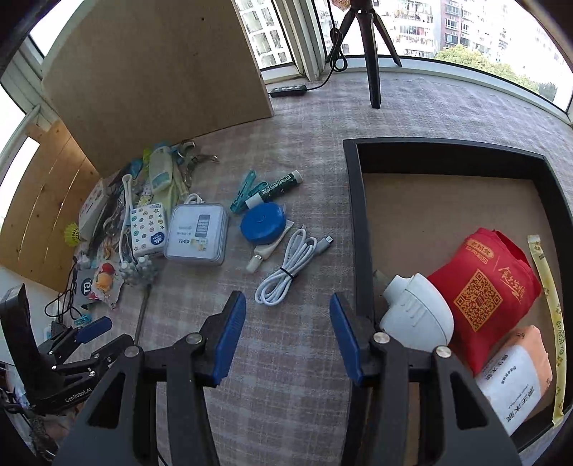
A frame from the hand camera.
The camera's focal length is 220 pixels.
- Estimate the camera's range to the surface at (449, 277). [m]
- It's about 0.142 meters away.
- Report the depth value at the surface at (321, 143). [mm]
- 275 millimeters from the camera.
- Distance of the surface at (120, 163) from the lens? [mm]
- Roughly 426 millimeters.
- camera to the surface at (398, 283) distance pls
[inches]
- Approximately 5.7 inches.
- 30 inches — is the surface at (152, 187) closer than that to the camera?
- Yes.
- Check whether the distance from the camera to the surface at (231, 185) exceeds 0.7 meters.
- No.
